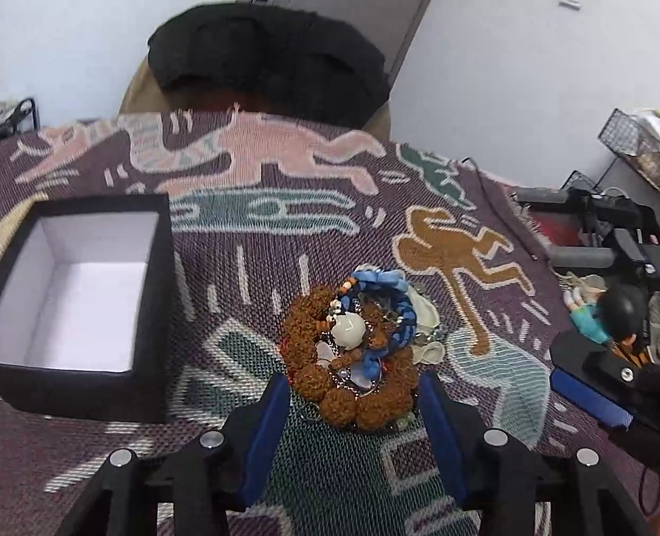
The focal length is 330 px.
pixel column 518, row 105 to pixel column 217, row 182 depth separation - 55.4 centimetres.
estimated depth of the patterned woven tabletop at column 462, row 270 - 29.9 centimetres.
pixel column 456, row 99 minus pixel column 592, row 432 depth - 93.1 centimetres.
depth reading for pixel column 244, row 326 - 19.6 centimetres.
point-to-point distance the patterned woven tabletop at column 462, row 270–pixel column 244, row 326 - 21.2 centimetres.
farther from camera (pixel column 536, row 347 vs pixel column 529, row 392) - Pixel column 536, row 347.
Euclidean distance pixel column 518, row 105 to pixel column 529, row 392 - 101.4 centimetres.
